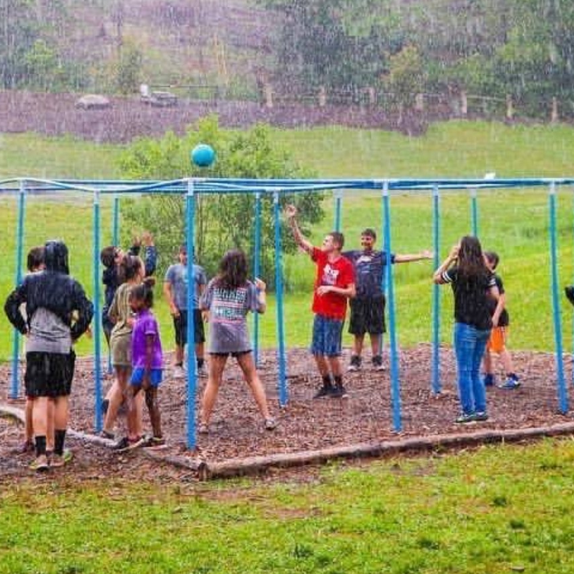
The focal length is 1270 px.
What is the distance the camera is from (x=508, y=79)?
58.4 m

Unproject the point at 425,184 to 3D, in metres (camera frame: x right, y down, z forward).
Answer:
(1.40, -1.03, 12.76)

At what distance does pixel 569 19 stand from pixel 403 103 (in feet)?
27.8

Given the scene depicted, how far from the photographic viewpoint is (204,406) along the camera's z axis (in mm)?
11137

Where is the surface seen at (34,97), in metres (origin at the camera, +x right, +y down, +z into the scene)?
(-10.29, -7.73, 51.54)

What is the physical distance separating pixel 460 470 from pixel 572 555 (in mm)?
2205

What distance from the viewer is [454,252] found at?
11604mm

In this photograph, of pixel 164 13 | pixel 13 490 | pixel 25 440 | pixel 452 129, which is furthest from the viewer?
pixel 164 13

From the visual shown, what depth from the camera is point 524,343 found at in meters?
19.0

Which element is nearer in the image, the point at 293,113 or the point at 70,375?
the point at 70,375

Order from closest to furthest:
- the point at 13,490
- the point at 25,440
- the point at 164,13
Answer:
the point at 13,490, the point at 25,440, the point at 164,13

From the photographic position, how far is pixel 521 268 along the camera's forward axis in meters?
24.8

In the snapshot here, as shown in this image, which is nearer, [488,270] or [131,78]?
[488,270]

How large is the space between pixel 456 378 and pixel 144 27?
196 ft

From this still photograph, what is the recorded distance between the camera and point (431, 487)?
9.27 metres

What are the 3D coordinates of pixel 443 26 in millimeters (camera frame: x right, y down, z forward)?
(8169, -13613, 66096)

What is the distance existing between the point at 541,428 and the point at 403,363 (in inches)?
208

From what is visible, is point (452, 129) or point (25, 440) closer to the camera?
point (25, 440)

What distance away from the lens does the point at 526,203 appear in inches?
1482

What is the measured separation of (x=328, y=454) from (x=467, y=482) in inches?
51.4

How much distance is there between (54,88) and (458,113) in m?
17.6

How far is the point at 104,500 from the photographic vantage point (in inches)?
354

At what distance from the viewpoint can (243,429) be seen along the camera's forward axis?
37.9 feet
